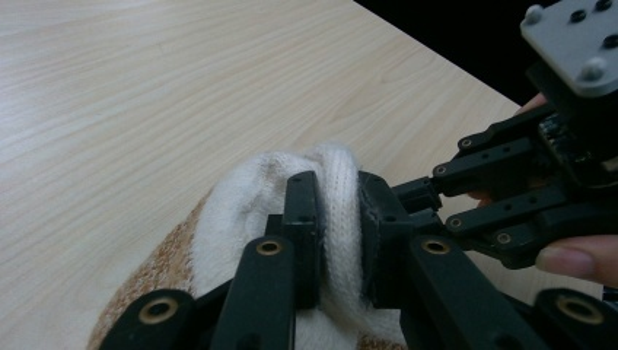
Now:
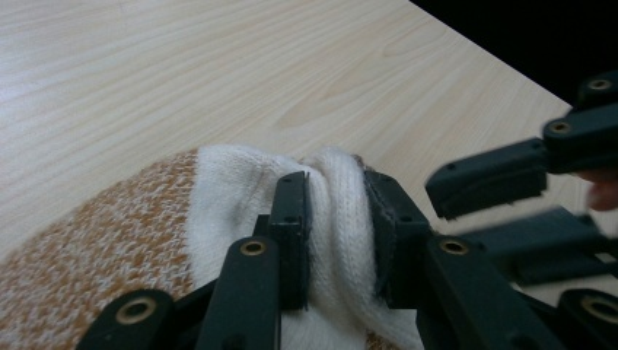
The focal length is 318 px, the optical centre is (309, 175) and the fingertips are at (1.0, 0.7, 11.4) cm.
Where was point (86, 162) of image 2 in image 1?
[146, 178]
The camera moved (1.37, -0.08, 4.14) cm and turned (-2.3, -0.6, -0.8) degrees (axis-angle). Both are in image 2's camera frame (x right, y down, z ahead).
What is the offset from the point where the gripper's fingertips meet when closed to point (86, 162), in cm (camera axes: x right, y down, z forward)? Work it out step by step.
In image 1: (146, 178)
Lens distortion: small
Corrected for the turn = (146, 178) rotated by (2.3, 0.6, 0.8) degrees = (150, 163)
Disparity in x = 150 - 86 = 64 px
Pixels from centre = 150 - 309 = -159 px
Depth = (focal length × move right - pixels from centre × move ahead) / disparity = (318 × 1.37 - (-159) × 4.14) / 64 = (435.66 - (-658.26)) / 64 = 1093.92 / 64 = 17.1 cm
Right of the camera = (x - centre x) × depth / focal length = (86 - 309) × 17.1 / 318 = -12.0 cm
Down from the camera = (y - centre y) × depth / focal length = (162 - 175) × 17.1 / 318 = -0.7 cm
Offset = (right, down, depth) - fingertips = (-12.0, -0.7, 17.1) - (1.0, 0.7, 11.4) = (-13.0, -1.4, 5.7) cm
Would the fingertips close on that exact spot? no
